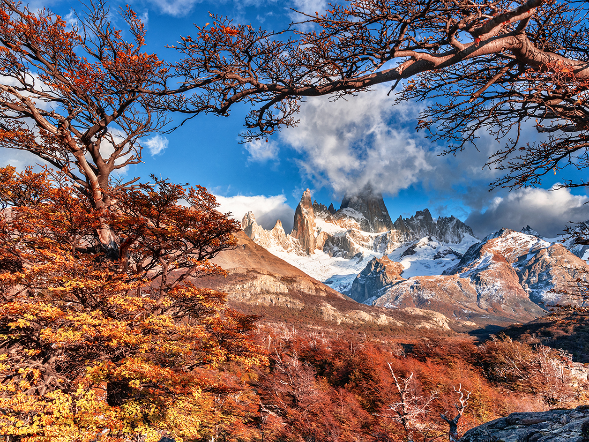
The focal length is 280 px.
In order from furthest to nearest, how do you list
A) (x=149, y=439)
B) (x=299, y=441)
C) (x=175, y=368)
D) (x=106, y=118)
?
1. (x=299, y=441)
2. (x=175, y=368)
3. (x=149, y=439)
4. (x=106, y=118)

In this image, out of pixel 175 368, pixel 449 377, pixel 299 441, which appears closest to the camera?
pixel 175 368

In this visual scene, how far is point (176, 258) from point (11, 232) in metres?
6.00

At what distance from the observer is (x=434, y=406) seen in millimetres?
23868

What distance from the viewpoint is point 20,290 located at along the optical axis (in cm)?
1138

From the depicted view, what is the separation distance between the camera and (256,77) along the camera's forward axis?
4222 mm

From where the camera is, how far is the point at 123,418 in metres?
11.3

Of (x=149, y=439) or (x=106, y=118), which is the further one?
(x=149, y=439)

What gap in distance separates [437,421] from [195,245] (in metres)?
22.6

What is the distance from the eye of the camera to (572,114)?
3.99m

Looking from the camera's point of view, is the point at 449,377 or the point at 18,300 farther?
the point at 449,377

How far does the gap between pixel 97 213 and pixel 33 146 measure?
3.11 metres

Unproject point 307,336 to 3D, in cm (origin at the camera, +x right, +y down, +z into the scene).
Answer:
(296, 2463, 6077)

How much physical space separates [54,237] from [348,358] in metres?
28.3

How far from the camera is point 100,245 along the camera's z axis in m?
12.0

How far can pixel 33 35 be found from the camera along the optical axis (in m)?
8.14

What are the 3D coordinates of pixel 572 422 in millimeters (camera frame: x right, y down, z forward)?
(9247, 6682, 9071)

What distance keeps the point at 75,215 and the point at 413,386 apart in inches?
1001

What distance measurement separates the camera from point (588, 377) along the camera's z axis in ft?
92.2

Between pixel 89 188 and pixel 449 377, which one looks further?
pixel 449 377

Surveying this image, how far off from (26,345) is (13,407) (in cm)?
261

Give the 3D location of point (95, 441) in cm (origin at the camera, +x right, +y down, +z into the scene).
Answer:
(-695, 773, 1029)

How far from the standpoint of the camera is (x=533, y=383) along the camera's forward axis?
25013mm
